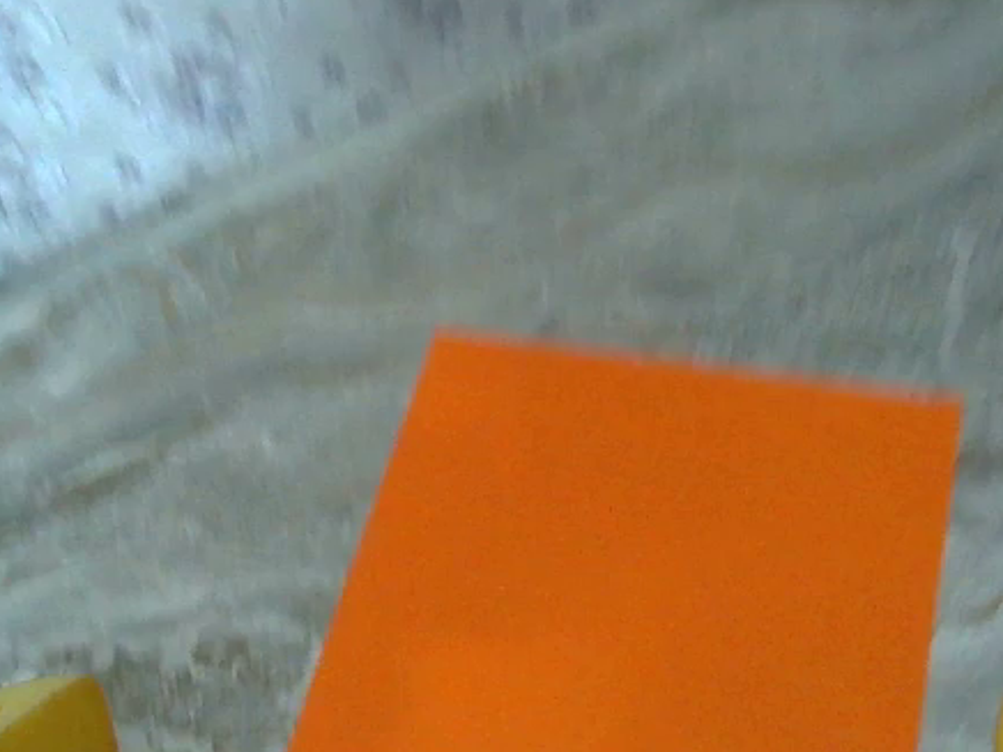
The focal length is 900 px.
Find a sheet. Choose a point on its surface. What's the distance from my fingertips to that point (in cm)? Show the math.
Where the fingertips would meet: at (558, 716), depth ≈ 9.3 cm
Sheet: at (638, 628), depth ≈ 28.9 cm
Ahead = object depth − fingertip depth = 28.9 − 9.3 = 19.6 cm
Right of the fingertips ≈ 2.8 cm
Down from the fingertips ≈ 4.6 cm
Straight-line distance = √(ahead² + right² + down²) = √(19.6² + 2.8² + 4.6²) = 20.3 cm
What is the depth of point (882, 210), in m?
0.327
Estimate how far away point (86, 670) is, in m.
0.347
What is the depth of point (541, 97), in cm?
40.2
